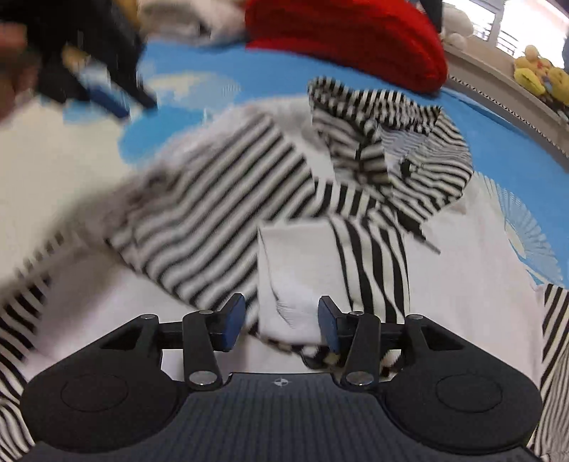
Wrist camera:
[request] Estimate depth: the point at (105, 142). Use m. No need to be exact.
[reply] It's roughly 0.34 m from the lens.
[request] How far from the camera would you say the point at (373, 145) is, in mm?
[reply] About 277 mm.
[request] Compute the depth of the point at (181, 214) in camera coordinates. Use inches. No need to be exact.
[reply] 10 in from the camera.
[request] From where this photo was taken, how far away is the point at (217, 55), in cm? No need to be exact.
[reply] The point at (217, 55) sits about 65 cm away.
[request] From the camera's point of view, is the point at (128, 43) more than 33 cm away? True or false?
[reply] false
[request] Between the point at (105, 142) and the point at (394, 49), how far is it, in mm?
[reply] Straight line: 680 mm.
